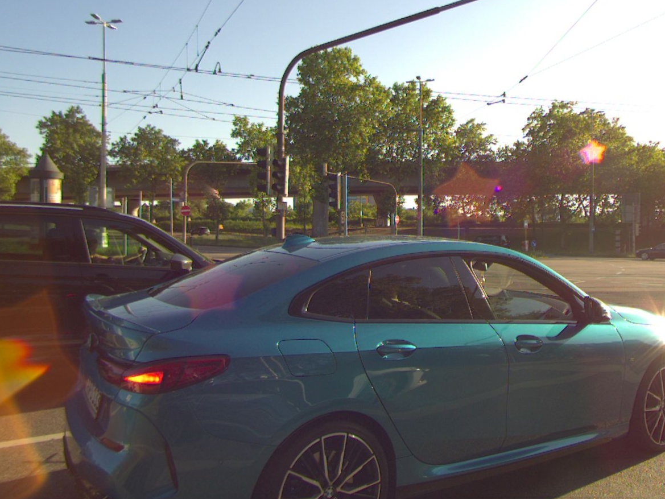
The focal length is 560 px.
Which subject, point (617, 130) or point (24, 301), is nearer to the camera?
point (24, 301)

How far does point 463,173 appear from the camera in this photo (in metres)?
78.1

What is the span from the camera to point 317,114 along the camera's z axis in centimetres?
4562

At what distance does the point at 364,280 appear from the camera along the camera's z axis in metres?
2.81

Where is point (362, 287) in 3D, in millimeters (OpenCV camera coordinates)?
(158, 187, 2880)

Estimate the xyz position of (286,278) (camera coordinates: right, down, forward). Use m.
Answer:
(-0.21, 0.13, 2.68)

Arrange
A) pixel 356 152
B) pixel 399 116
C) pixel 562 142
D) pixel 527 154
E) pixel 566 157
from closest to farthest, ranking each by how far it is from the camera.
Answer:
pixel 399 116 → pixel 356 152 → pixel 562 142 → pixel 566 157 → pixel 527 154

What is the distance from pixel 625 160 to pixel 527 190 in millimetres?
12028

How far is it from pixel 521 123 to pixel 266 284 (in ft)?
253

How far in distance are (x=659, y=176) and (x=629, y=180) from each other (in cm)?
315

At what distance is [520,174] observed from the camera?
71.1 meters

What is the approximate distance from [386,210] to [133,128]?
128ft

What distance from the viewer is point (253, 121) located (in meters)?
54.2

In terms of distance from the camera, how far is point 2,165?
257ft

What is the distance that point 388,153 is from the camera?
55.5 metres

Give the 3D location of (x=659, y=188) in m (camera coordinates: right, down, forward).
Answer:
(38.45, -6.91, 63.31)

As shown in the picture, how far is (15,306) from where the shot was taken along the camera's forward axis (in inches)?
190

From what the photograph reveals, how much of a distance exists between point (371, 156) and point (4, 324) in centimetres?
5218

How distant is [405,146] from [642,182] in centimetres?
2980

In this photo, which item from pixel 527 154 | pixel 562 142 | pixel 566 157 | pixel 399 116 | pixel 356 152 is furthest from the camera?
pixel 527 154

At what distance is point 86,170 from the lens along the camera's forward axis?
7797 cm

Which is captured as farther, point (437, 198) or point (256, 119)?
point (437, 198)

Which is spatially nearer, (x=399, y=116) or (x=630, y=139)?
(x=399, y=116)
